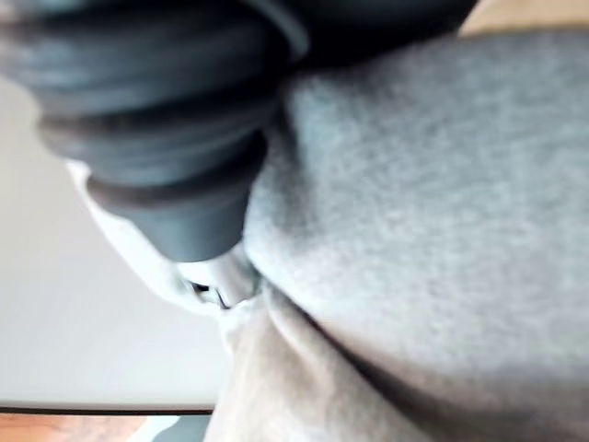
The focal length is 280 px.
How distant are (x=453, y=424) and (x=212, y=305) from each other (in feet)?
0.25

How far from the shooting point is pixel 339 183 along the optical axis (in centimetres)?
6.5

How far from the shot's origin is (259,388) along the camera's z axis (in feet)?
0.25

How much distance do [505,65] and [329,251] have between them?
0.165 feet

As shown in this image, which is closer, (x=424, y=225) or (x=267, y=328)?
(x=424, y=225)

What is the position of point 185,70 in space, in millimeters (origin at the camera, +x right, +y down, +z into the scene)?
(-17, -27, 46)

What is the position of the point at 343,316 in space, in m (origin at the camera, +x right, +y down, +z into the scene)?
(0.015, 0.022, 0.071)

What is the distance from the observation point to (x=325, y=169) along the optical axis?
0.07 meters

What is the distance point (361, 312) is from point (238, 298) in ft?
0.14

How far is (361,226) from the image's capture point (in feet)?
0.21

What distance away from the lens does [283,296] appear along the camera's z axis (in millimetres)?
83

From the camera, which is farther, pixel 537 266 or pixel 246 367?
pixel 246 367

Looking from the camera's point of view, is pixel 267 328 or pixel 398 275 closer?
pixel 398 275

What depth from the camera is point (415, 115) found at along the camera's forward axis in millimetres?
57

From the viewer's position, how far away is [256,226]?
0.07 m

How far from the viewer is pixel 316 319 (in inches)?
3.03

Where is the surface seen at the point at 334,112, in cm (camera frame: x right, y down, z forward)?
(1.1, -2.6, 6.1)

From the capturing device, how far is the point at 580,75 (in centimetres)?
4.6

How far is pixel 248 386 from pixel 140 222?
5.5cm

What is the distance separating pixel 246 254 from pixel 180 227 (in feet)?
0.08
